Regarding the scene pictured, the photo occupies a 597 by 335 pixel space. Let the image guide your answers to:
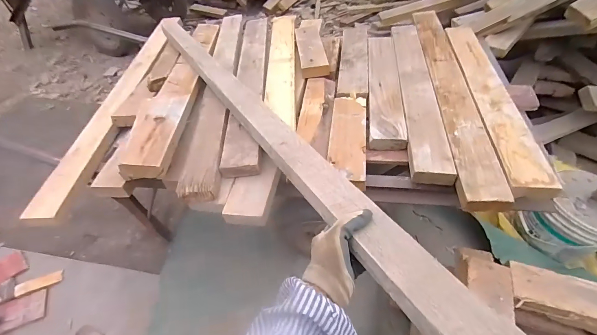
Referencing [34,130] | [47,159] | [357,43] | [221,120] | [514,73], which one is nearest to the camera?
[221,120]

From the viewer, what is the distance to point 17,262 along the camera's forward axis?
3.556 feet

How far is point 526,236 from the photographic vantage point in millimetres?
1060

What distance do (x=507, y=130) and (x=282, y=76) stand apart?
592 millimetres

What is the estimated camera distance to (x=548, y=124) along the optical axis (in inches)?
47.92

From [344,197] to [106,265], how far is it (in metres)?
0.982

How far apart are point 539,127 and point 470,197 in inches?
37.48

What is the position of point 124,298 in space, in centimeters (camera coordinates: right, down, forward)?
(-56.7, 42.8, 99.3)

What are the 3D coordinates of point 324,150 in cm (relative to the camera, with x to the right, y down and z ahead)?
(6.3, -4.2, 73.5)

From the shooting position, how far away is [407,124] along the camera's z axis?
748 mm

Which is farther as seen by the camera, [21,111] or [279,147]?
[21,111]

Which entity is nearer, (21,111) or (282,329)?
(282,329)

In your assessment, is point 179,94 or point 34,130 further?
point 34,130

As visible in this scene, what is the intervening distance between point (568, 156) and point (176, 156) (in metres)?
1.525

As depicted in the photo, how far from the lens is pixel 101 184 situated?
0.729m

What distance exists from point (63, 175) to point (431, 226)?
4.025 feet

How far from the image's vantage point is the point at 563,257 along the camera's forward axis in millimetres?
1014

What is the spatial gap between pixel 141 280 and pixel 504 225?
128.6cm

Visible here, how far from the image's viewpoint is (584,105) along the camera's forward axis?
1.105 metres

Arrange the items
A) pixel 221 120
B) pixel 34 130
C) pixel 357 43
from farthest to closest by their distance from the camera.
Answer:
pixel 34 130 → pixel 357 43 → pixel 221 120

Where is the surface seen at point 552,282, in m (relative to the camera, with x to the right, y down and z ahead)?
(0.531, 0.241, 0.636)

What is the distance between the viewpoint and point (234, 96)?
0.750m

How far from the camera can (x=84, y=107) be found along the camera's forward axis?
5.284 feet
